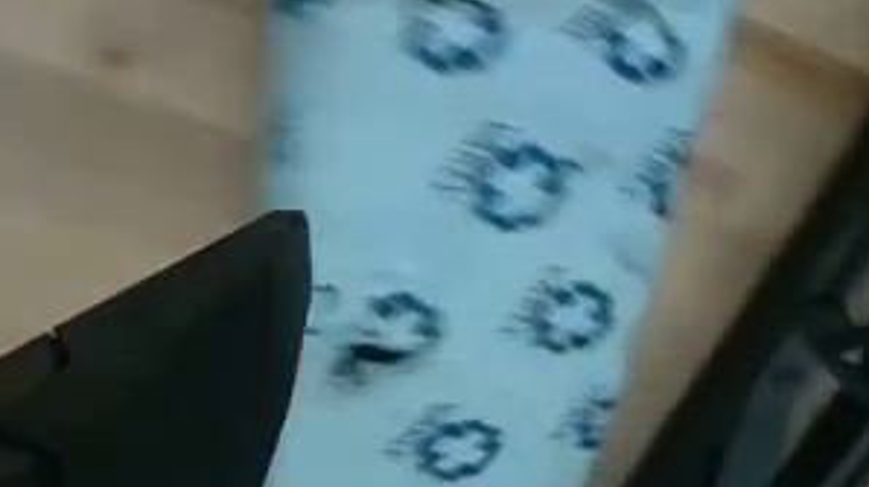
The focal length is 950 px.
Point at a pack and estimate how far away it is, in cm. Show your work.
Pixel: (476, 223)
Endpoints: (259, 189), (676, 202)
Size in the image = sqrt((676 - 259)^2 + (202 - 189)^2) = 417 px
True size: about 10.8 cm
Distance = focal length * true size / size in the image = 950 * 10.8 / 417 = 24.6 cm
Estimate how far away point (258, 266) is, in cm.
8.8
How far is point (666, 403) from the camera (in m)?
0.332
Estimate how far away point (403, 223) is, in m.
0.231
